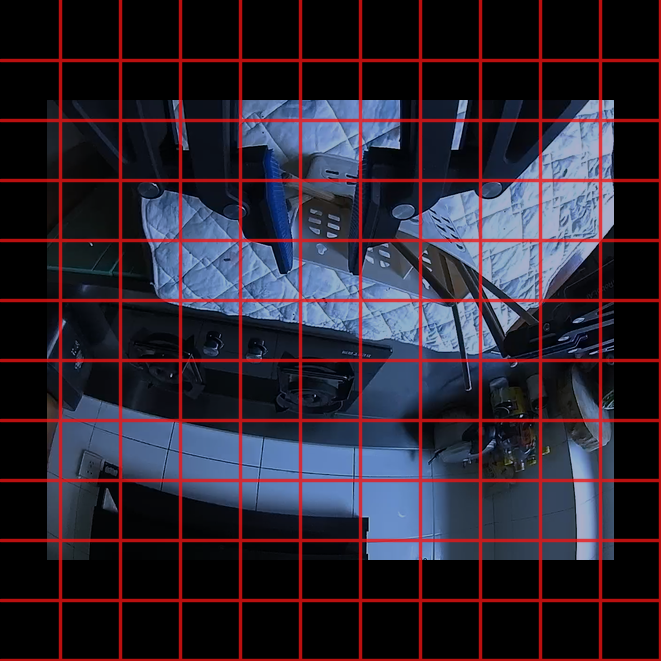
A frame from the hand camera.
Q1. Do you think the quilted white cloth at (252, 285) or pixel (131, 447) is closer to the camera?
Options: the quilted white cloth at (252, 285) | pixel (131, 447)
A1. the quilted white cloth at (252, 285)

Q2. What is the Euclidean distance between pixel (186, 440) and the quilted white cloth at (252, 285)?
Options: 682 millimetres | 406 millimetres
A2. 682 millimetres

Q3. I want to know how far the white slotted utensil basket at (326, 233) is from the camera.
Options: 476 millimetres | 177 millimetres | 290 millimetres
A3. 290 millimetres

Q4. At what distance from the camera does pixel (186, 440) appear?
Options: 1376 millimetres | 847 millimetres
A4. 847 millimetres

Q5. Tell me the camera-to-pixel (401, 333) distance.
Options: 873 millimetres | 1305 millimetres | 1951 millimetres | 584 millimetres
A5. 584 millimetres

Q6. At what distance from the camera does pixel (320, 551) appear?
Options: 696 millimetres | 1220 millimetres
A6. 696 millimetres

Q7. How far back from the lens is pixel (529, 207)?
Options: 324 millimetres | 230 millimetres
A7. 324 millimetres

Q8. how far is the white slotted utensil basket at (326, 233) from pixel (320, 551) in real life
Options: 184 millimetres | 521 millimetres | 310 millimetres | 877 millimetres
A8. 877 millimetres

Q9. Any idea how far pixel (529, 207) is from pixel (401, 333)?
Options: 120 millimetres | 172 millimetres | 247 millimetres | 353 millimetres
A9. 353 millimetres

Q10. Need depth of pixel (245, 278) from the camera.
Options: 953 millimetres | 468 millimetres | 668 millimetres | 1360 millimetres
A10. 468 millimetres

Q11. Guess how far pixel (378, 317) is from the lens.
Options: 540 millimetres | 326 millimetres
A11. 540 millimetres

